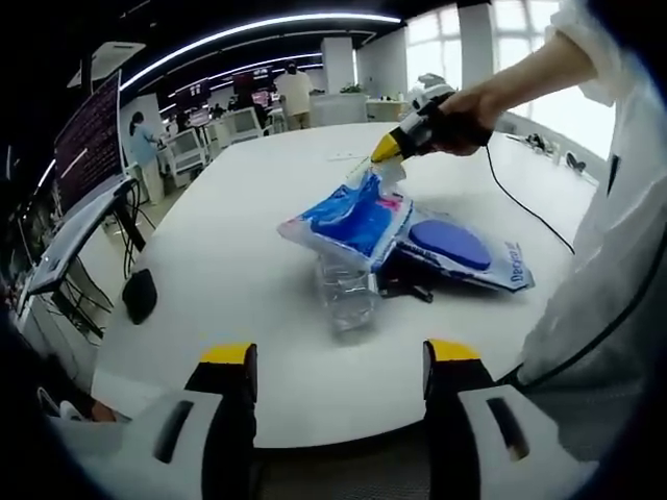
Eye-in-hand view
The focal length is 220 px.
Point column 324, row 421 appears at a camera distance of 5in.
The Euclidean distance from point column 381, row 273 to point column 324, row 421 measures 6in.
Along the camera's viewing axis, point column 395, row 405 is 5in out.
Measured from the camera, the closer of point column 381, row 273 and point column 265, row 381 is point column 265, row 381.
The estimated depth of point column 264, row 123 from the camera is 93in.
From the lens, point column 359, row 266 is about 7in away.
